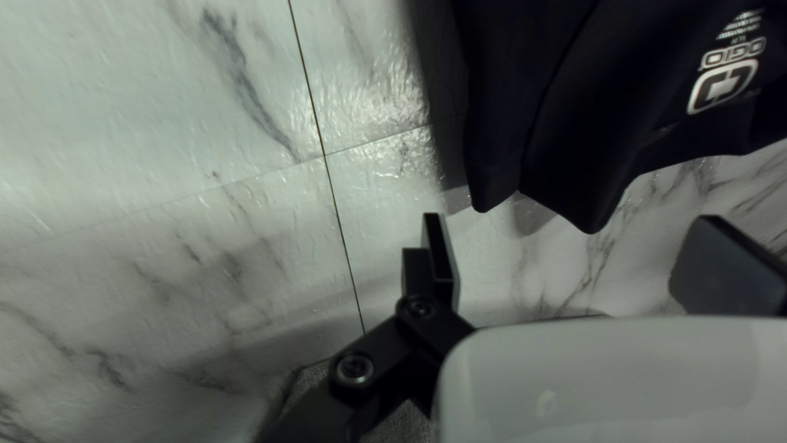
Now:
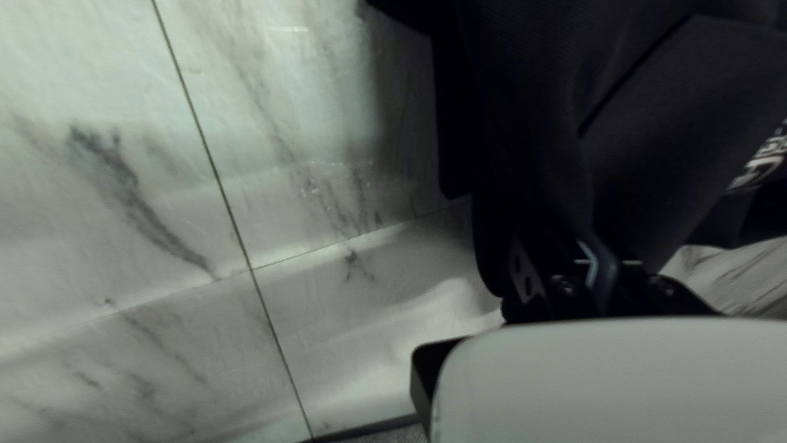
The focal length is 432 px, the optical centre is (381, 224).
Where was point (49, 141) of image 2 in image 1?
[187, 21]
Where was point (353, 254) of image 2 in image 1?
[405, 147]
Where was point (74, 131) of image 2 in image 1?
[205, 12]
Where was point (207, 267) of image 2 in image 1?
[290, 148]
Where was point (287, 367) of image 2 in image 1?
[349, 262]
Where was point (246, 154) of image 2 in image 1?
[325, 42]
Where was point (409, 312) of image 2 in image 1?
[451, 215]
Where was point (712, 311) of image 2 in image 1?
on the gripper
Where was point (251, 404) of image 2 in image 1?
[318, 299]
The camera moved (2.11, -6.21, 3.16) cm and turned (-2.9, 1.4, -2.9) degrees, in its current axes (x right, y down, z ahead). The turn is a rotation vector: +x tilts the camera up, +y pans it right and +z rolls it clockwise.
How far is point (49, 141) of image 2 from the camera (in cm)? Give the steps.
Same point in image 1: (187, 21)
Lens distortion: small
Without the rotation = (187, 21) rotated by (2.9, -1.4, 2.9) degrees = (180, -19)
Parallax in y = -19 - 141 = -160 px
Pixels from centre = -19 - 224 = -243 px
Depth = (focal length * move down - pixels from centre * move ahead) / parallax = (432 * (-6.21) - (-243) * 3.16) / (-160) = (-2682.72 - (-767.88)) / (-160) = -1914.84 / (-160) = 12.0 cm
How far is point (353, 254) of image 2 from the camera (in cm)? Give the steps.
Same point in image 1: (405, 147)
Lens distortion: small
Without the rotation = (405, 147) rotated by (2.9, -1.4, 2.9) degrees = (399, 125)
Parallax in y = 125 - 254 = -129 px
Pixels from centre = 125 - 224 = -99 px
Depth = (focal length * move down - pixels from centre * move ahead) / parallax = (432 * (-6.21) - (-99) * 3.16) / (-129) = (-2682.72 - (-312.84)) / (-129) = -2369.88 / (-129) = 18.4 cm
